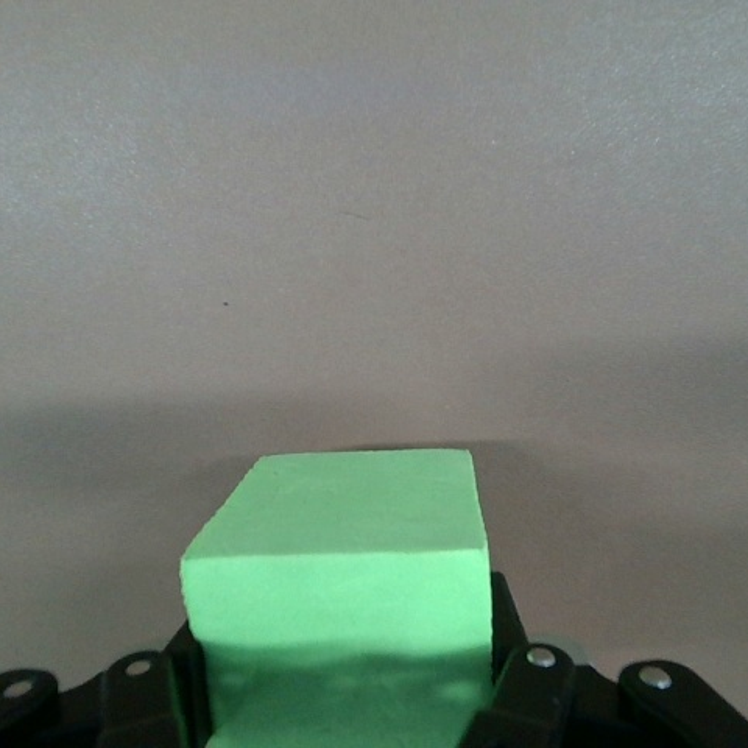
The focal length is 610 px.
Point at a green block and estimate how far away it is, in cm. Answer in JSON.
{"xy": [337, 580], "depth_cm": 11.0}
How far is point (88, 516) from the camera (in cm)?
20.5
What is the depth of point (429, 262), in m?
0.188
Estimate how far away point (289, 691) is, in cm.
11.5
